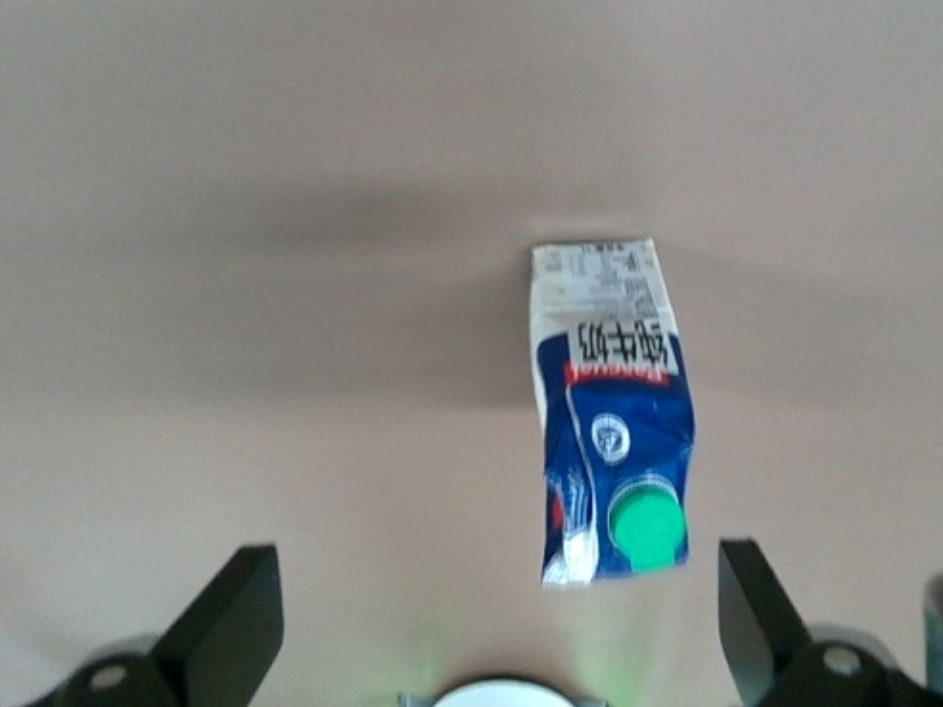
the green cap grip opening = 2.9 centimeters
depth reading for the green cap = 29.5 centimeters
